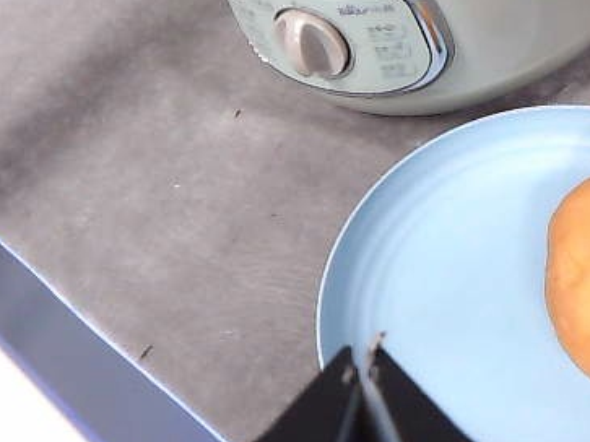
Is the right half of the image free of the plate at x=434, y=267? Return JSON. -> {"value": "no"}
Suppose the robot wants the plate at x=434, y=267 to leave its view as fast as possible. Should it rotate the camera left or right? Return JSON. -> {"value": "left"}
